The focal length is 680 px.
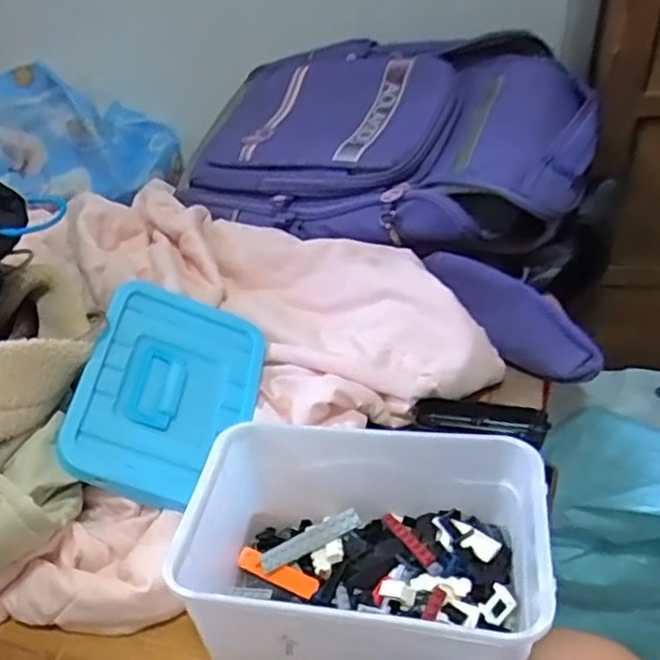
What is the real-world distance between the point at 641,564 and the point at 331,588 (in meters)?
0.338

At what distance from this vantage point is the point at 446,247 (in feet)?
2.351

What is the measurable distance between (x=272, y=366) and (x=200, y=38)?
0.715 metres

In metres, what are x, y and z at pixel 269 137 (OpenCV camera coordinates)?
(-0.072, -0.214, 0.797)

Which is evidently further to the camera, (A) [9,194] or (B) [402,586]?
(A) [9,194]

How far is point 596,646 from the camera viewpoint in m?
0.446

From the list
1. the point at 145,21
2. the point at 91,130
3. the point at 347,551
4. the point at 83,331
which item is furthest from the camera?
the point at 145,21

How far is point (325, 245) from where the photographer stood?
72.7 cm

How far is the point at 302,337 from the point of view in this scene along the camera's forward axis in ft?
2.161

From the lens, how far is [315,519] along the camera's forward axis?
1.671 feet

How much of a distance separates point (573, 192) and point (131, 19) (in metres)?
0.815

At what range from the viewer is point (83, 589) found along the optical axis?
43.9cm

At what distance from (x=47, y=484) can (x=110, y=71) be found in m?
1.019

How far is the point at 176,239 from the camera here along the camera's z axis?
2.469ft

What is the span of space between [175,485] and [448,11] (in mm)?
654

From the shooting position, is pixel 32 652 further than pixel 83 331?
No

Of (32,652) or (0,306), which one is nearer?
(32,652)

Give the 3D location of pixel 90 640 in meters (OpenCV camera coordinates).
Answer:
(-0.176, 0.228, 0.458)

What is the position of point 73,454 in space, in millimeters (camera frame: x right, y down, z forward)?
(-192, 93, 481)

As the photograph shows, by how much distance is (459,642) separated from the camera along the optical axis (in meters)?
0.334

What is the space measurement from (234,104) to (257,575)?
728mm

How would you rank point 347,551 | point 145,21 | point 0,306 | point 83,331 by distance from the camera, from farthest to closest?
point 145,21
point 0,306
point 83,331
point 347,551

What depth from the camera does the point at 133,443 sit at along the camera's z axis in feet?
1.707
